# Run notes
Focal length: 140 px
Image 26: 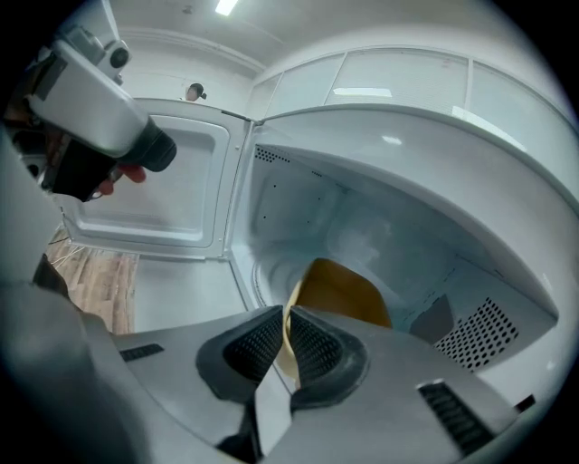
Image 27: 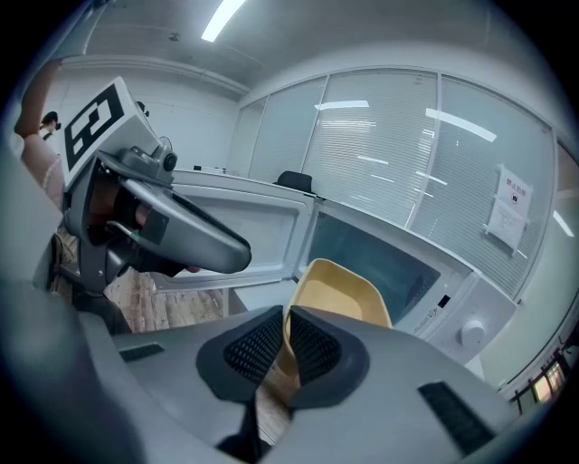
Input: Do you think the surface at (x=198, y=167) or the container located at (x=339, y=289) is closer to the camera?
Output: The container located at (x=339, y=289)
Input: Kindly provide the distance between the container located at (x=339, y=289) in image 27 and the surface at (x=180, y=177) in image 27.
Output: 29.8 centimetres
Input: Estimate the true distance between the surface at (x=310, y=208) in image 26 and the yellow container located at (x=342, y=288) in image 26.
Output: 18.7 centimetres
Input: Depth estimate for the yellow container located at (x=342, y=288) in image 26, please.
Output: 18.6 centimetres
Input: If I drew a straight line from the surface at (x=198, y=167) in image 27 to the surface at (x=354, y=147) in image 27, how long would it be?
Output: 215.7 centimetres
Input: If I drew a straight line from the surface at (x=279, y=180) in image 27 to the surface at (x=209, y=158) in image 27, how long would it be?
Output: 215.8 centimetres
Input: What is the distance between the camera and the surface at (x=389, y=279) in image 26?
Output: 25.9 centimetres
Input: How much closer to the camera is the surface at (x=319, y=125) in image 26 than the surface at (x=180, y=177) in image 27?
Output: 8.9 centimetres
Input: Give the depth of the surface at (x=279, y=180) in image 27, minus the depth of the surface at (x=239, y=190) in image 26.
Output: 109.7 centimetres
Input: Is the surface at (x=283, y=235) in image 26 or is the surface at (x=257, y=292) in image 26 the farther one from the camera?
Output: The surface at (x=283, y=235) in image 26
